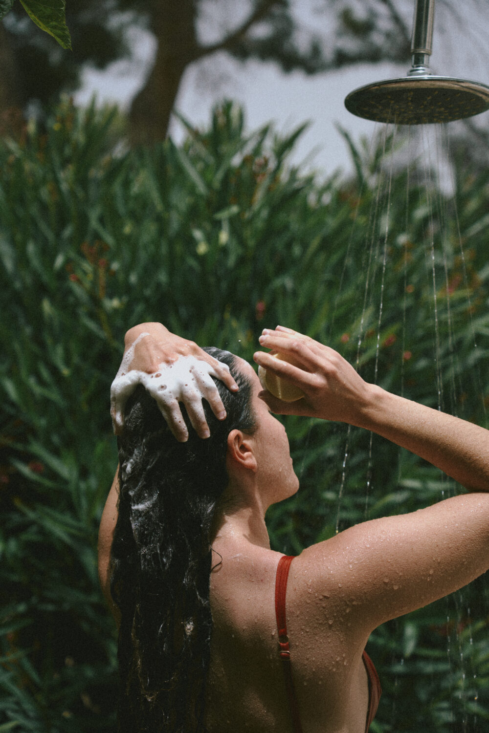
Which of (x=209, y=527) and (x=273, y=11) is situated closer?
(x=209, y=527)

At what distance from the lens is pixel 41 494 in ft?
8.38

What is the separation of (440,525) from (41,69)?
6494 mm

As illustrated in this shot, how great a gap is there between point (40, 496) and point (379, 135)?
7.23 feet

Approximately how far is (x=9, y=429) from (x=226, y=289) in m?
1.06

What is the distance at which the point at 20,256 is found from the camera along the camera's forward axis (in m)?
2.59

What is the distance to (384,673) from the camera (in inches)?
90.4

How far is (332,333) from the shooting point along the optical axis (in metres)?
2.36

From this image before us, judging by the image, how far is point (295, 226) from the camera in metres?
2.71

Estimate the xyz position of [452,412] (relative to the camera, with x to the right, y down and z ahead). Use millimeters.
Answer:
(890, 198, 2635)

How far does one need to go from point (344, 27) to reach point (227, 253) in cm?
338

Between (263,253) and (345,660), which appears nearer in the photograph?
(345,660)

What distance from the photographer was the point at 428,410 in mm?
1096

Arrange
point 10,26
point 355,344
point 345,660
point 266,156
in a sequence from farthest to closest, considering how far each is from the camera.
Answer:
point 10,26 > point 266,156 > point 355,344 > point 345,660

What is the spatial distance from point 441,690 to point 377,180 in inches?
86.8

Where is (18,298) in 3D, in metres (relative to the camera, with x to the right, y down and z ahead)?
(-0.99, -0.30, 2.68)

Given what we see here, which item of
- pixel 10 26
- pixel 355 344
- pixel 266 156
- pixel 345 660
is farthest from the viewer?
pixel 10 26

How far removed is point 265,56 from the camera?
5.38 metres

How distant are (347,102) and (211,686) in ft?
3.69

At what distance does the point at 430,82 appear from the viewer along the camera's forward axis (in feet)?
3.64

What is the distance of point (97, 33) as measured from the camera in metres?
5.49

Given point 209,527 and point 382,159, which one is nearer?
point 209,527

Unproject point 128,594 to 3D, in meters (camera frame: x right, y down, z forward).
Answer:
(-0.23, 0.45, 1.20)
